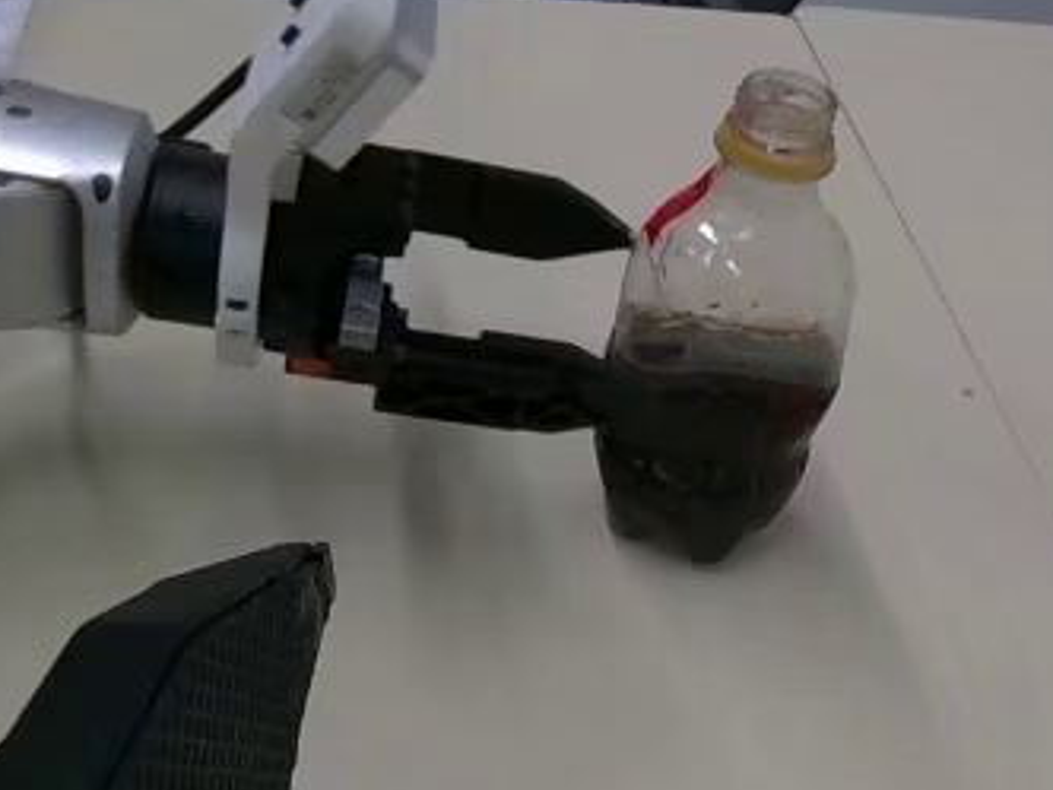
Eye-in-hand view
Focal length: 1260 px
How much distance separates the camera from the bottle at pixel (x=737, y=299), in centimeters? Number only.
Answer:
33.9
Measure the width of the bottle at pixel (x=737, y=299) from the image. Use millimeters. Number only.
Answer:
64
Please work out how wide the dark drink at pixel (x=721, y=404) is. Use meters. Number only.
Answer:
0.061
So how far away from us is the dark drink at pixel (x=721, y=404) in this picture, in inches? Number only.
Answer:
13.9
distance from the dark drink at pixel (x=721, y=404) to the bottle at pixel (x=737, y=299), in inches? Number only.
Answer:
1.2
